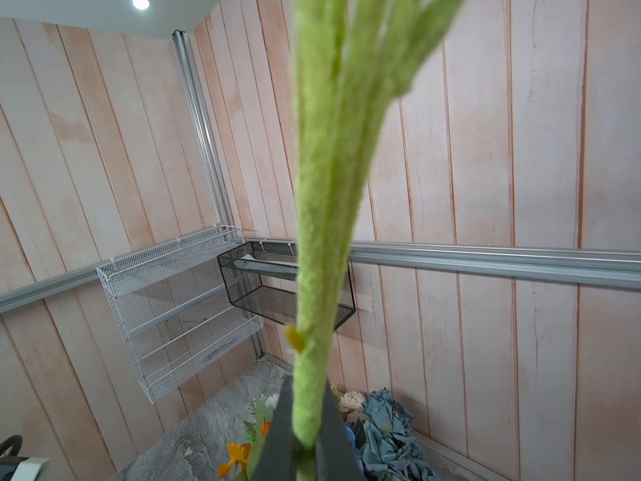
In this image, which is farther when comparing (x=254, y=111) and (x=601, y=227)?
(x=254, y=111)

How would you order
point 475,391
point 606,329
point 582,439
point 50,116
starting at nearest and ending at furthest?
point 606,329
point 582,439
point 475,391
point 50,116

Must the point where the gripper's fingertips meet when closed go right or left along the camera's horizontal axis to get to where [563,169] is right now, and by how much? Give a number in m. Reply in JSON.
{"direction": "right", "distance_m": 0.303}

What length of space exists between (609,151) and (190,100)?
2.822 ft

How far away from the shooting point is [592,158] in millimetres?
331

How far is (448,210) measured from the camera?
445mm

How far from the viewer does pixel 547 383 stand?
426 millimetres

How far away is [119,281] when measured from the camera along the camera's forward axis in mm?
561

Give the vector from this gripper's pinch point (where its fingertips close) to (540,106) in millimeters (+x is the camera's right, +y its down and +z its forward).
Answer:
(275, -203, 251)

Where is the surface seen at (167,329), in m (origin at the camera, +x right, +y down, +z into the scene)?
(-0.410, 0.222, 0.693)

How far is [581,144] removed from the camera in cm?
33.4

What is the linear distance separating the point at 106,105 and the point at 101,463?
0.812 meters

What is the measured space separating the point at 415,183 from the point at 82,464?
929 mm

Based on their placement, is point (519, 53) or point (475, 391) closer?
point (519, 53)

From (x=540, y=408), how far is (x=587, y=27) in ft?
1.557

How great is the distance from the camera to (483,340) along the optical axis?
18.41 inches

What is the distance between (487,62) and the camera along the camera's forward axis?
36.5 centimetres

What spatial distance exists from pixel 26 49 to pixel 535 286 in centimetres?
101.3

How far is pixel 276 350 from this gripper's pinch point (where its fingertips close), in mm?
866

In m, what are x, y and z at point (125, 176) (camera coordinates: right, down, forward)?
(-0.492, -0.151, 0.641)

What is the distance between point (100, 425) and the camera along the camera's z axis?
24.30 inches

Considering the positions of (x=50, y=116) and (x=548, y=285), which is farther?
(x=50, y=116)

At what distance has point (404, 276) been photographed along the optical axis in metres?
0.528

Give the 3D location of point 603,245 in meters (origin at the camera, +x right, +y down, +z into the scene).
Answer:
(0.336, 0.005, 0.347)

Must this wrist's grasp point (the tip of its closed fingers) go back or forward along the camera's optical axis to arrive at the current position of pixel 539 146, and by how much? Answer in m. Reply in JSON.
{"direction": "forward", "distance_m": 0.262}

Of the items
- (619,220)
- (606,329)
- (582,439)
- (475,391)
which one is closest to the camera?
(619,220)

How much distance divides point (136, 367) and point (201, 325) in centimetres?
17.7
